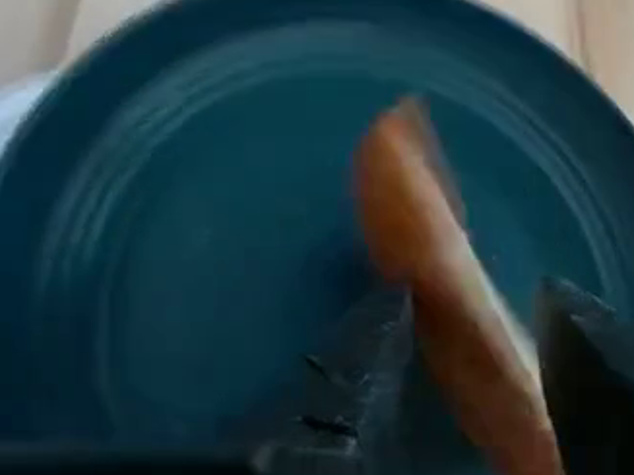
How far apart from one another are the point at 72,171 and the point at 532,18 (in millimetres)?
183

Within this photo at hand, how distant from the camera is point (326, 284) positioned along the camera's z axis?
178 mm

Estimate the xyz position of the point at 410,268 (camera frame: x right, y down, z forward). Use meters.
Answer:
(0.017, 0.006, 0.114)

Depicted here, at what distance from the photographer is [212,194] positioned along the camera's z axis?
0.176 m

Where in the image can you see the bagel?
(450, 322)

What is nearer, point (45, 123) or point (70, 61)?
point (45, 123)

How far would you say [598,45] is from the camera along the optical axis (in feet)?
0.818

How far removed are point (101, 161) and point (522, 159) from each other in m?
0.124

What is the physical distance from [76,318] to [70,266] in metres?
0.012

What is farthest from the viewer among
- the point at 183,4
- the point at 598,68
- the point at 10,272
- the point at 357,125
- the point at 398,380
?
the point at 598,68

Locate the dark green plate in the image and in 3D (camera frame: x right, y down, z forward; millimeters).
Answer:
[179,245], at (-34, 2, 171)

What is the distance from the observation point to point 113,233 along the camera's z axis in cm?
16.5

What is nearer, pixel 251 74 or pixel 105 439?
pixel 105 439

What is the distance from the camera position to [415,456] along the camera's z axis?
0.148 m

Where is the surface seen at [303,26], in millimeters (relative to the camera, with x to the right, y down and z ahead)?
(-4, -61, 185)

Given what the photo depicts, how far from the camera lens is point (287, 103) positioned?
185 mm

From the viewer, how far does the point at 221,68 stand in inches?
7.00

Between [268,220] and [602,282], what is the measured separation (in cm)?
10.5

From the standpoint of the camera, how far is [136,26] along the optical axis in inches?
6.52
